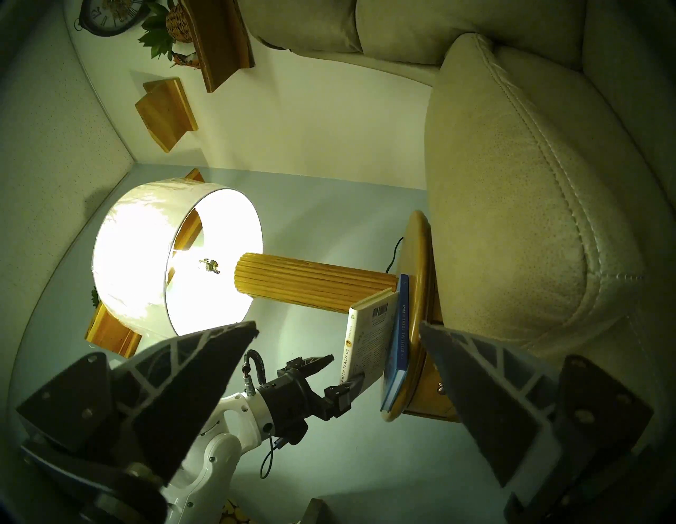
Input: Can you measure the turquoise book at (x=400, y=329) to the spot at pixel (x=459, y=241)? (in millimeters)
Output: 229 millimeters.
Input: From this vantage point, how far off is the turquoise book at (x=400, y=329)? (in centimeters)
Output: 39.3 centimeters.
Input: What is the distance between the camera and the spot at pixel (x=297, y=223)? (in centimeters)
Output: 127.8 centimeters.
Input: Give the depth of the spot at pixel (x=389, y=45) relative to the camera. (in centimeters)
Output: 41.7 centimeters.
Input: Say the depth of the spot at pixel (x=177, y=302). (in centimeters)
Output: 105.1 centimeters.
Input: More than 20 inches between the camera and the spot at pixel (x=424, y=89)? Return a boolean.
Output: True
